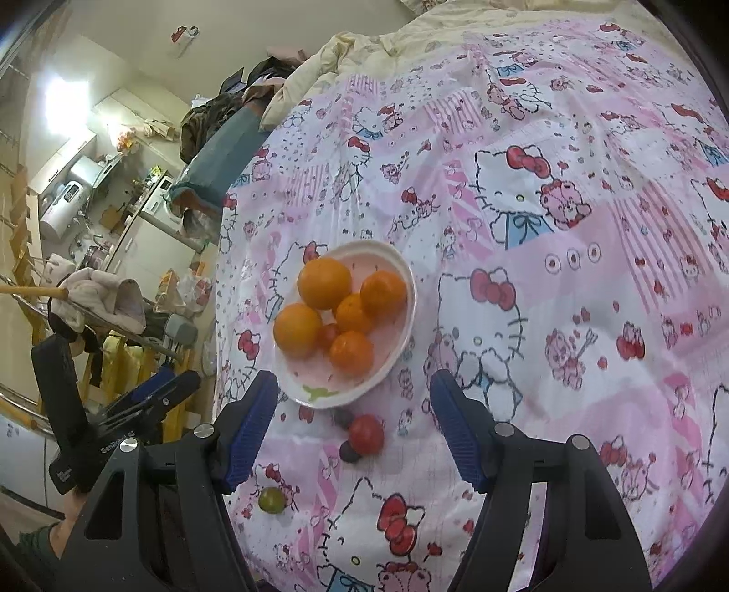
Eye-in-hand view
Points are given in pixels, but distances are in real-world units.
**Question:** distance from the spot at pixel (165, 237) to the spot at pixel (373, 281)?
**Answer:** 2.756 m

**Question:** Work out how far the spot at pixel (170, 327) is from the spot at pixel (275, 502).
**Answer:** 1.969 m

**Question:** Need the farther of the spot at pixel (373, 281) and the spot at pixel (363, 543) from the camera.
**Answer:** the spot at pixel (373, 281)

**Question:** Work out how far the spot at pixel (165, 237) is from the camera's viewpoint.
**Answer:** 2.224 m

